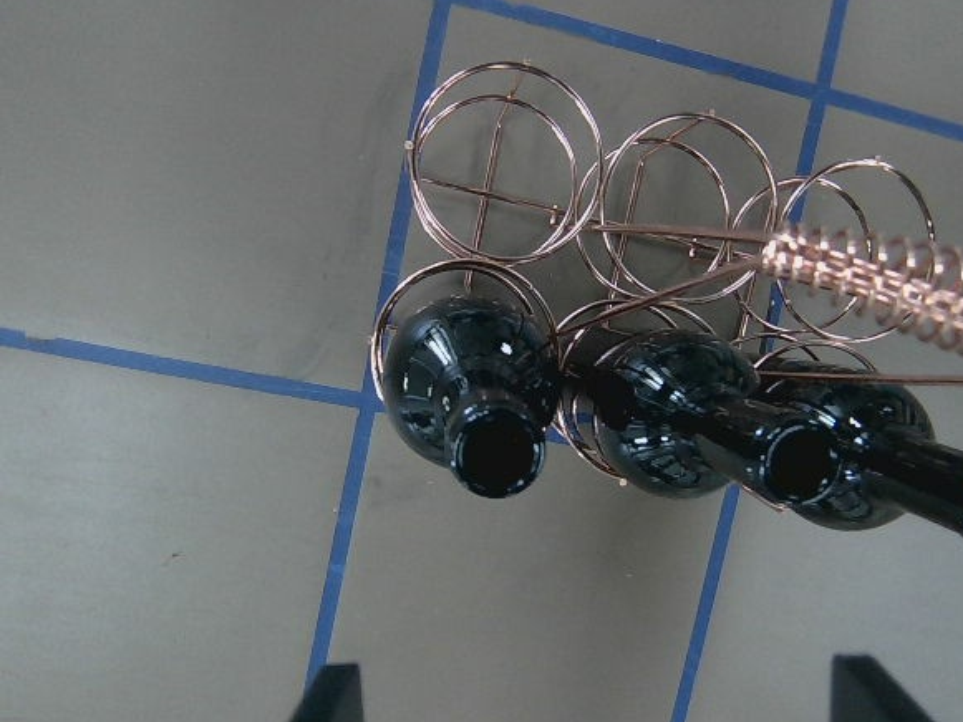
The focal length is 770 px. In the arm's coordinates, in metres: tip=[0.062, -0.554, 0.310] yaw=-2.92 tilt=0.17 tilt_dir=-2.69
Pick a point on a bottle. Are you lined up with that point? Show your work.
Bottle: pixel (469, 368)
Spot straight below the gripper: (475, 458)
Error right in the picture ≈ -0.014 m
Error up in the picture ≈ 0.061 m
Picture right, in the arm's axes = (cos(yaw), sin(yaw)) = (cos(-2.92), sin(-2.92)) = (-0.976, -0.220)
Picture up, in the arm's axes = (-sin(yaw), cos(yaw)) = (0.220, -0.976)
Move = error right × picture right + error up × picture up = -0.014 × (-0.976, -0.220) + 0.061 × (0.220, -0.976) = (0.027, -0.056) m
Target = tip + move = (0.062, -0.554) + (0.027, -0.056) = (0.089, -0.610) m
Distance to move = √(0.027² + (-0.056)²) = 0.062 m
Lined up (within 0.02 m)? 0.062 ≥ 0.02, so no
